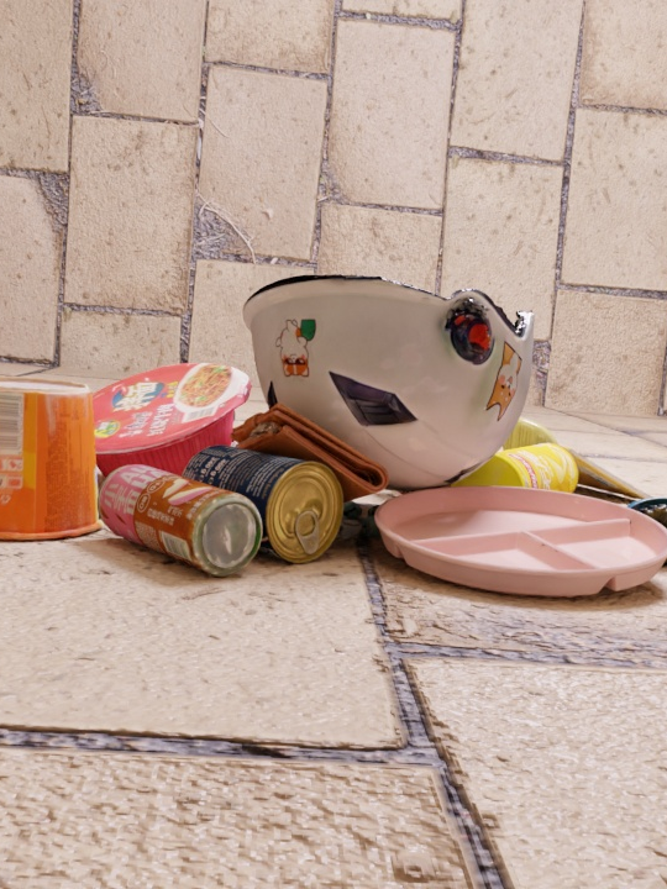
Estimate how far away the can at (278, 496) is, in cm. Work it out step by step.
Edge pixels: (203, 449), (324, 553)
True size: about 12.1 cm
Size in the image = sqrt((324 - 203)^2 + (553 - 449)^2) = 160 px
Focal length: about 1130 px
Depth = focal length * true size / size in the image = 1130 * 12.1 / 160 = 85.5 cm
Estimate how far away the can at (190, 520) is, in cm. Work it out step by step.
Edge pixels: (99, 496), (260, 545)
True size: about 12.1 cm
Size in the image = sqrt((260 - 99)^2 + (545 - 496)^2) = 168 px
Depth = focal length * true size / size in the image = 1130 * 12.1 / 168 = 81.4 cm
